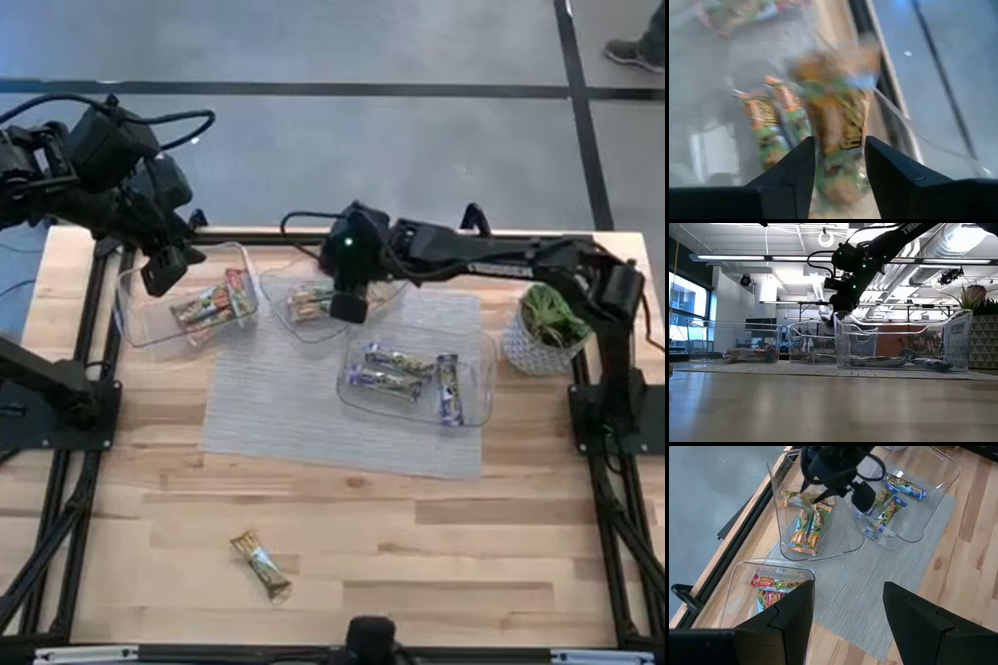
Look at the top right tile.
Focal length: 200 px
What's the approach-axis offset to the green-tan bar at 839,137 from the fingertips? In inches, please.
0.6
